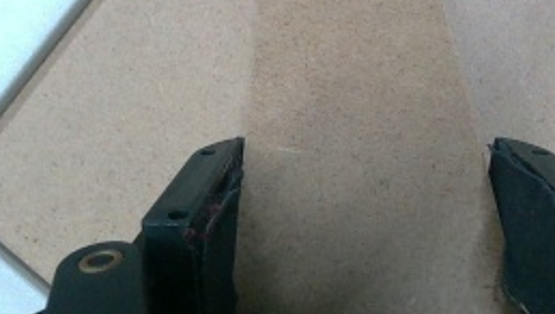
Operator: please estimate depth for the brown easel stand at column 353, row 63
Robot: In this image, the depth of the brown easel stand at column 353, row 63 is roughly 0.118 metres.
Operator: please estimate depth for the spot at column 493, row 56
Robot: In this image, the depth of the spot at column 493, row 56 is roughly 0.144 metres.
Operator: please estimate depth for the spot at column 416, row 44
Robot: In this image, the depth of the spot at column 416, row 44 is roughly 0.122 metres.
